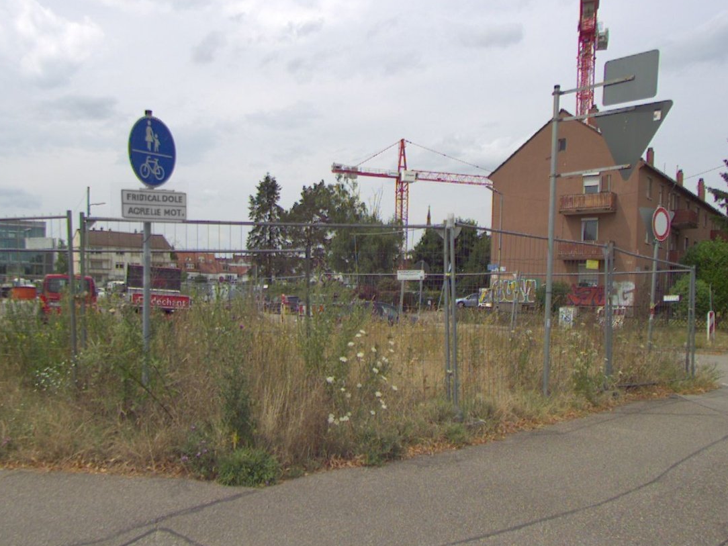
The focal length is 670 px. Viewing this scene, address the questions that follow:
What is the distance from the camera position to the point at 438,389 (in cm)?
651

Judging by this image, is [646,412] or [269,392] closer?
[269,392]

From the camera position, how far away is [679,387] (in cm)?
995

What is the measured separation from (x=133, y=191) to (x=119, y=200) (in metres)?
0.14

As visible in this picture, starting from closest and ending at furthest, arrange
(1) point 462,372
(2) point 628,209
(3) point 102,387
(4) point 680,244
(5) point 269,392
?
(3) point 102,387
(5) point 269,392
(1) point 462,372
(2) point 628,209
(4) point 680,244

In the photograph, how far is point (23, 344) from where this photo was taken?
6.16 metres

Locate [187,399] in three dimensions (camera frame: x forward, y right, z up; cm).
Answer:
(561, -152, -105)

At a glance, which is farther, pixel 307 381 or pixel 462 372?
pixel 462 372

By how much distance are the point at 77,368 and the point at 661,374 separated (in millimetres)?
8194

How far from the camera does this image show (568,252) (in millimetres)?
42783

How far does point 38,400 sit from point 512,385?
515cm

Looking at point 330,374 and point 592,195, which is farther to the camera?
point 592,195

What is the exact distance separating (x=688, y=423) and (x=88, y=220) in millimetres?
6487

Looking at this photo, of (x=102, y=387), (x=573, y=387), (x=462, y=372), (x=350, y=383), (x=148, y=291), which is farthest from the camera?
(x=148, y=291)

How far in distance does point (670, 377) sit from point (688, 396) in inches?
34.3

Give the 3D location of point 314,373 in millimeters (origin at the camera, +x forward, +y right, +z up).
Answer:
(6283, -477, -922)

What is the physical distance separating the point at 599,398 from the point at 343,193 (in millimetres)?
58248

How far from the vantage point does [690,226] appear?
53.1 meters

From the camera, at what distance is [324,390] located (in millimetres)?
5864

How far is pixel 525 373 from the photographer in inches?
310

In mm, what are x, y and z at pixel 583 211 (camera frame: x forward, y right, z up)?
(43496, 13733, 3653)

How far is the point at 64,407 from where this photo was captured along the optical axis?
17.7ft

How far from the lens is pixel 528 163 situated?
4562 centimetres
